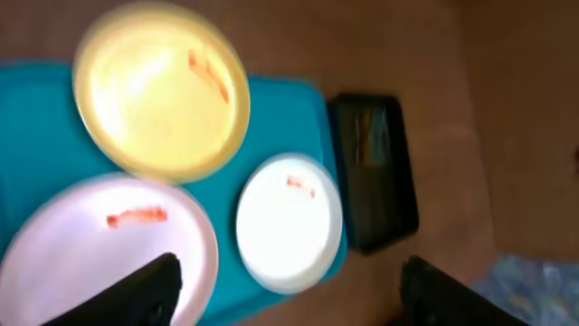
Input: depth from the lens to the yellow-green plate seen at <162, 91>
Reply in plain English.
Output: The yellow-green plate seen at <162, 91> appears at a camera distance of 13.0 in.
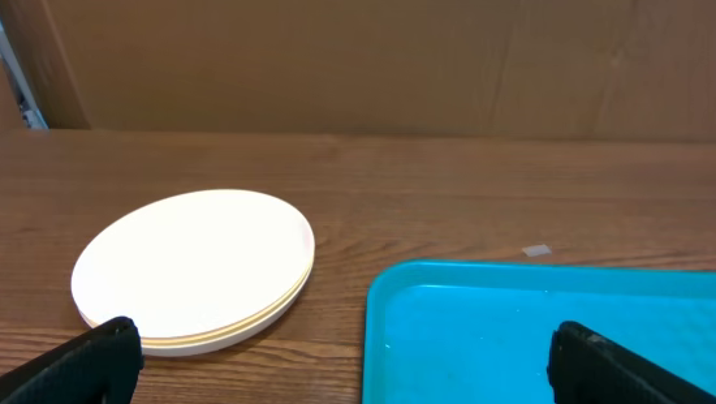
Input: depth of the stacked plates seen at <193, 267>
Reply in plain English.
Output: The stacked plates seen at <193, 267> appears at a camera distance of 14.0 in.
